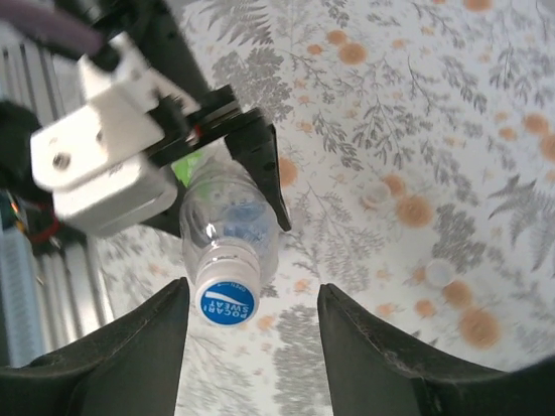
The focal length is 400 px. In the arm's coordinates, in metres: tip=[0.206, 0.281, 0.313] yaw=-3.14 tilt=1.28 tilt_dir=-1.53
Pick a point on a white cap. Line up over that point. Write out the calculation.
White cap: at (227, 300)
Spot straight below the gripper: (264, 312)
Error right in the image ≈ -0.016 m
Error up in the image ≈ 0.004 m
Image right, in the arm's axes = (cos(yaw), sin(yaw)) = (cos(-3.14), sin(-3.14)) = (-1.000, -0.002)
Image up, in the arm's axes = (-sin(yaw), cos(yaw)) = (0.002, -1.000)
Move = error right × image right + error up × image up = -0.016 × (-1.000, -0.002) + 0.004 × (0.002, -1.000) = (0.016, -0.004) m
New position = tip + move = (0.206, 0.281) + (0.016, -0.004) = (0.222, 0.277) m
Length of the move = √(0.016² + (-0.004)²) = 0.016 m
Lined up before the move (within 0.02 m)? 0.016 < 0.02, so yes
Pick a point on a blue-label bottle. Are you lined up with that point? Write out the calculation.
Blue-label bottle: at (231, 227)
Spot straight below the gripper: (264, 312)
Error right in the image ≈ -0.018 m
Error up in the image ≈ 0.046 m
Image right, in the arm's axes = (cos(yaw), sin(yaw)) = (cos(-3.14), sin(-3.14)) = (-1.000, -0.002)
Image up, in the arm's axes = (-sin(yaw), cos(yaw)) = (0.002, -1.000)
Move = error right × image right + error up × image up = -0.018 × (-1.000, -0.002) + 0.046 × (0.002, -1.000) = (0.018, -0.046) m
New position = tip + move = (0.206, 0.281) + (0.018, -0.046) = (0.224, 0.235) m
Length of the move = √(0.018² + (-0.046)²) = 0.049 m
Lined up (within 0.02 m)? 0.049 ≥ 0.02, so no
